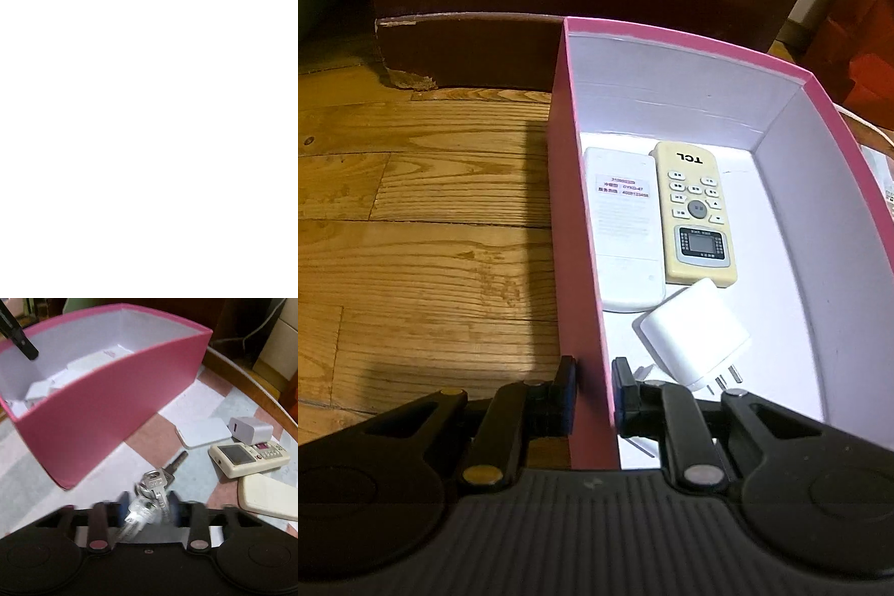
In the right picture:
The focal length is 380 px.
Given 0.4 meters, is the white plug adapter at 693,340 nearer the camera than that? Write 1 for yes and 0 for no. 1
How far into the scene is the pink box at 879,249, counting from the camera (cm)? Approx. 19.7 centimeters.
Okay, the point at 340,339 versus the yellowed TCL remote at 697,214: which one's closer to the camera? The point at 340,339.
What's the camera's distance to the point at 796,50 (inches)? Approx. 18.4 inches.
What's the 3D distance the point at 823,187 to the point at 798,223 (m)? Approx. 0.041 meters.
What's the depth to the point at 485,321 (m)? Approx. 0.232 meters.
